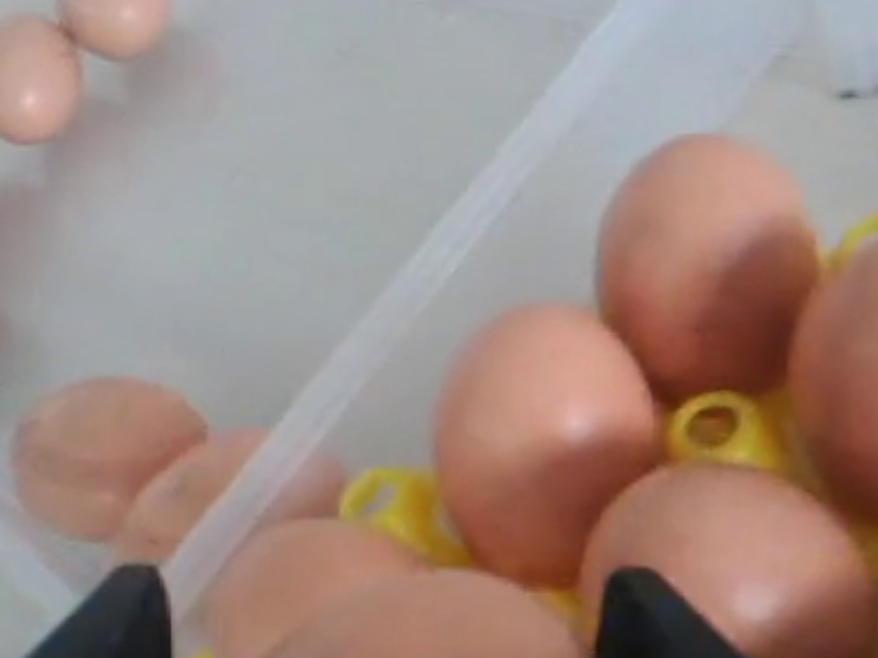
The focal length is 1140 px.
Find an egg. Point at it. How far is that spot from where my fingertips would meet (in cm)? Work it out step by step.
Where the fingertips would meet: at (388, 648), depth ≈ 12.0 cm
Egg: at (548, 425), depth ≈ 20.2 cm
Forward = object depth − fingertip depth = 20.2 − 12.0 = 8.2 cm
Right of the fingertips ≈ 2.8 cm
Down from the fingertips ≈ -1.8 cm
Total distance = √(forward² + right² + down²) = √(8.2² + 2.8² + (-1.8)²) = 8.8 cm
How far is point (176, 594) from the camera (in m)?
0.225
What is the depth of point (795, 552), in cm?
16.6
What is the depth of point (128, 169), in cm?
44.1
